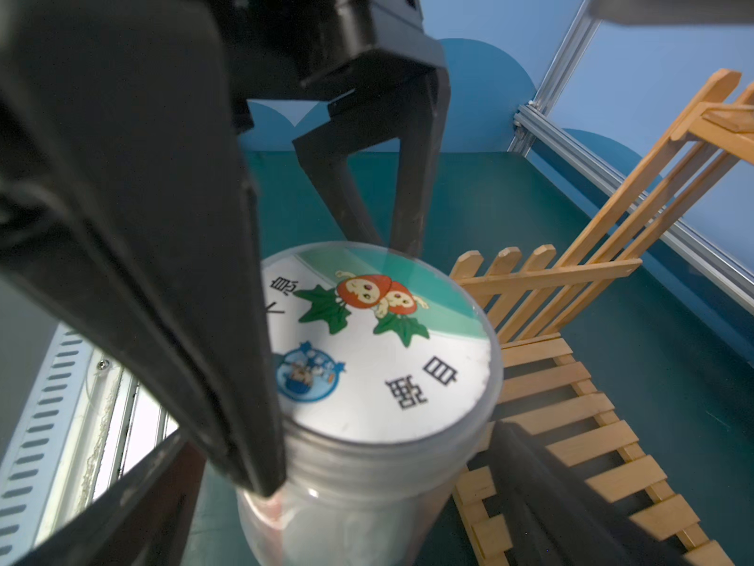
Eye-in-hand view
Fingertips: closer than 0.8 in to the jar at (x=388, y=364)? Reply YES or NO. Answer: NO.
